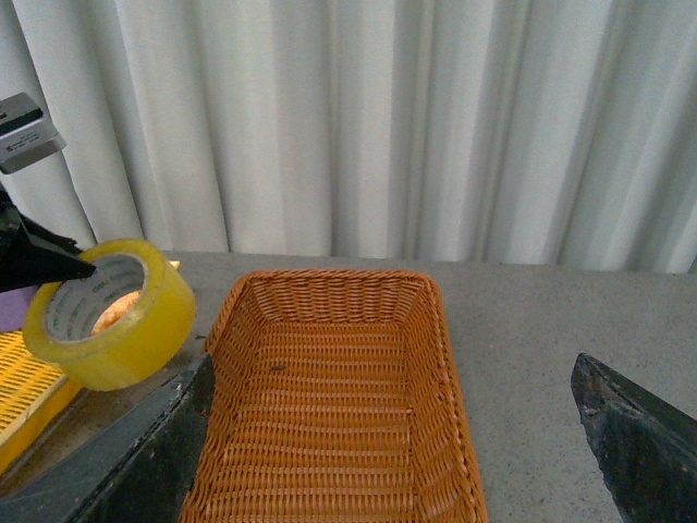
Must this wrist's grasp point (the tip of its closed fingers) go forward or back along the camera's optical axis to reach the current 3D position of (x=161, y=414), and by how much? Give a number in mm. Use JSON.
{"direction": "back", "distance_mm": 24}

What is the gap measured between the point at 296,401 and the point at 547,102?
1.640 feet

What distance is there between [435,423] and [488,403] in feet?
0.317

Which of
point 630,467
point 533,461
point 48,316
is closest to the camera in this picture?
point 630,467

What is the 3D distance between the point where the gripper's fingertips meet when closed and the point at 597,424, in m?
0.046

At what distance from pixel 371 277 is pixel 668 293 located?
441mm

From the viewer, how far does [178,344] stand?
0.333m

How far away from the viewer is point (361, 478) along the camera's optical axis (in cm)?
35.7

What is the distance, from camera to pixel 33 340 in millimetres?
300

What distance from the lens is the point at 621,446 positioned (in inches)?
3.28

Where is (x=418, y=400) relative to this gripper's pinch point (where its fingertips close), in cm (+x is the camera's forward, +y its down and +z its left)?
(31.2, 10.5, -5.8)

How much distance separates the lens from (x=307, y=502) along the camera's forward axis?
33.8cm

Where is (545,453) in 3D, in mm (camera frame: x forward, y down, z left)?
(388, 169, -177)

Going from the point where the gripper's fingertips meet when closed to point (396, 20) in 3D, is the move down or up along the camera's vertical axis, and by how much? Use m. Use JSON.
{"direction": "up", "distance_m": 0.328}

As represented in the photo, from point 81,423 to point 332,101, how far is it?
1.606 feet

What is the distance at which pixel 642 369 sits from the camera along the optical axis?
48.3cm

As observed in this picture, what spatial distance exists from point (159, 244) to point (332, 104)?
1.232 feet

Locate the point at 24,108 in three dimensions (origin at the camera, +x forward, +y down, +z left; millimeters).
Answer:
(276, -102, 209)

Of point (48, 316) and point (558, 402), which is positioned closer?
point (48, 316)

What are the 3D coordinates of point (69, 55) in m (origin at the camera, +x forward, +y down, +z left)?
(0.559, -0.276, 0.365)

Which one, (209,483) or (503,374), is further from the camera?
(503,374)

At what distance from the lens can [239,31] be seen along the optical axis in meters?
0.551

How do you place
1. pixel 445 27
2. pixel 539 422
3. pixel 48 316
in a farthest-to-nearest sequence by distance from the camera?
pixel 445 27
pixel 539 422
pixel 48 316

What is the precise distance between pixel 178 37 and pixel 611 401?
62.3 centimetres

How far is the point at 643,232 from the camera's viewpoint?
0.661 m

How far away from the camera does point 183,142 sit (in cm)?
61.2

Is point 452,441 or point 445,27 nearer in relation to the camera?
point 452,441
